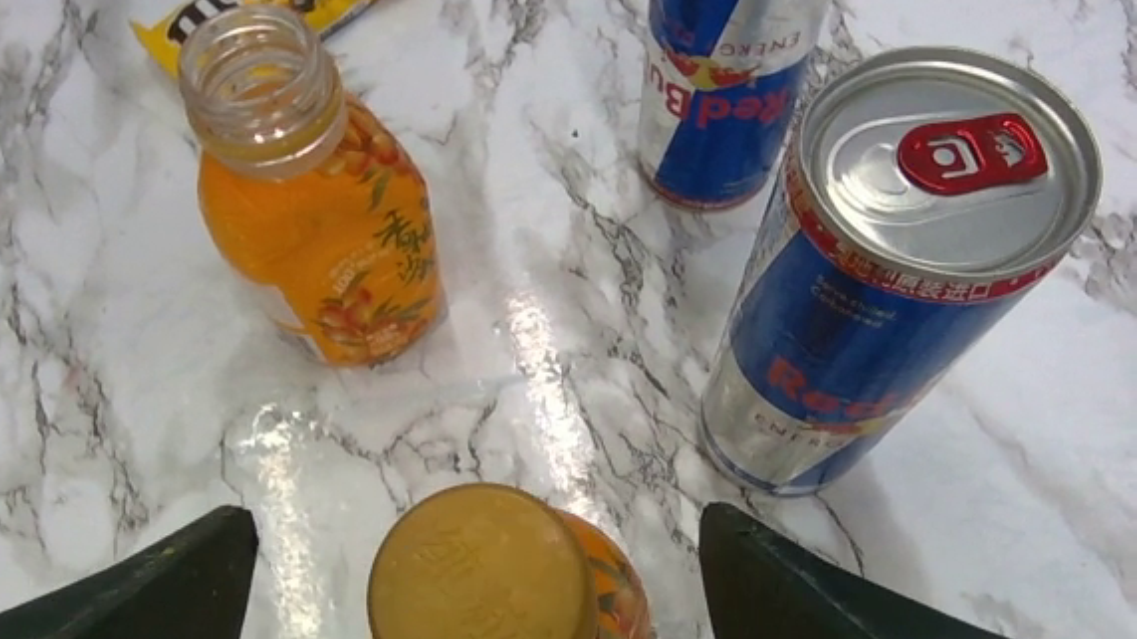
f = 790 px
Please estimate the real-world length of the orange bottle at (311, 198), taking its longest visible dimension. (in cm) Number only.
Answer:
11.5
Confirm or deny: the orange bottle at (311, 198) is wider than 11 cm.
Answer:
no
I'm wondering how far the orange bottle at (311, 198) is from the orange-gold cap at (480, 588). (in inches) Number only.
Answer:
5.0
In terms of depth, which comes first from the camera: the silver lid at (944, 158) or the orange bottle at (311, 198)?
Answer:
silver lid
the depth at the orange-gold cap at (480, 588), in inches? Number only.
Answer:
5.2
